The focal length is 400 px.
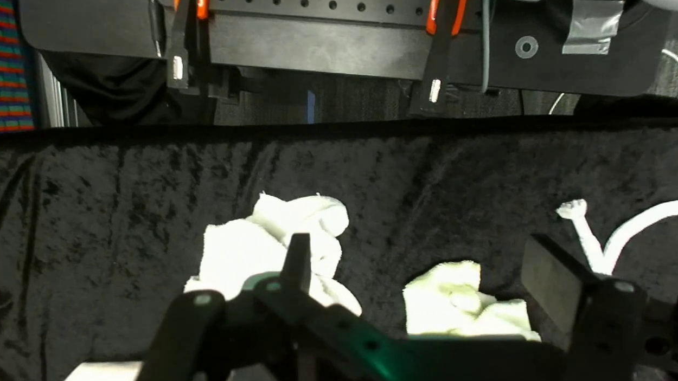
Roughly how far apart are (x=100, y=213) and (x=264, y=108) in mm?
1077

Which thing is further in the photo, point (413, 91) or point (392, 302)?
point (392, 302)

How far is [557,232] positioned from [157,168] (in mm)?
436

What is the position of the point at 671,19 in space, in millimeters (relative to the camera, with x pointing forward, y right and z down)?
(379, 317, -164)

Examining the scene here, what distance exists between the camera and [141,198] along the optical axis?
1.506 ft

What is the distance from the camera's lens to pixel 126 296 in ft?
1.59

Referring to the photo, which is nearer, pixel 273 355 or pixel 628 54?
pixel 273 355

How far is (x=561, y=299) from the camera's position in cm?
13.2

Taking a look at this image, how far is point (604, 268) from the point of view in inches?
15.75

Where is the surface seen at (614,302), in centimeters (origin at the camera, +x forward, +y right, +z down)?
(10.5, 7.3, 3.0)

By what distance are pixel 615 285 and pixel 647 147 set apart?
0.35 metres

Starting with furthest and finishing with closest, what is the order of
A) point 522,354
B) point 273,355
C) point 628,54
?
point 628,54
point 273,355
point 522,354

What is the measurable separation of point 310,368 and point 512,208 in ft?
1.19

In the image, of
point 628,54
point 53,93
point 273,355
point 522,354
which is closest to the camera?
point 522,354

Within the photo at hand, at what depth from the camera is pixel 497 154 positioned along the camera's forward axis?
0.40 m

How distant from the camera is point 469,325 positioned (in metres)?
0.40

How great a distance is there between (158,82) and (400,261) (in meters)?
1.37

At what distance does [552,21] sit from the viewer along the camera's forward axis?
1.202 ft

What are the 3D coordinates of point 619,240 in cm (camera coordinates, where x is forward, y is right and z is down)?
(39.8, 28.3, 5.0)

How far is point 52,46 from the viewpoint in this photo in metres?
0.42

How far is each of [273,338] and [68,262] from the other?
48.5 cm

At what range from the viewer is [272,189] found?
0.44m

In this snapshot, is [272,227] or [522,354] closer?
[522,354]
